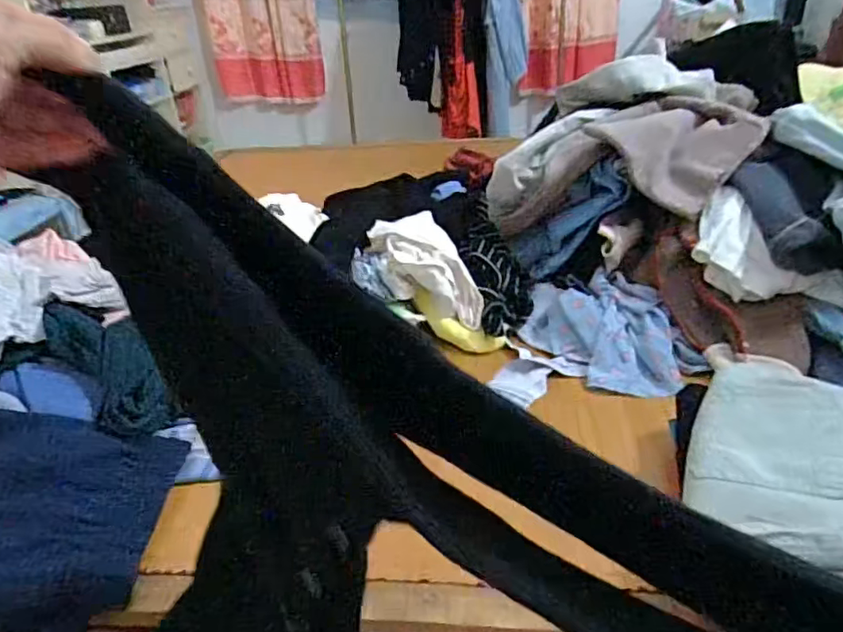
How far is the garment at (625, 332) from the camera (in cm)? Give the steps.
Edges: (532, 298), (709, 368)
Real span ≈ 27.9 cm
Span in the image = √((709 − 532)² + (368 − 298)²) = 190 px
Focal length ≈ 580 px
Depth = focal length × real span / span in the image = 580 × 27.9 / 190 = 85.2 cm
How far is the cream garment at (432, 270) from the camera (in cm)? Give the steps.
Edges: (414, 214), (476, 329)
Real span ≈ 20.2 cm
Span in the image = √((476 − 414)² + (329 − 214)²) = 131 px
Depth = focal length × real span / span in the image = 580 × 20.2 / 131 = 89.4 cm
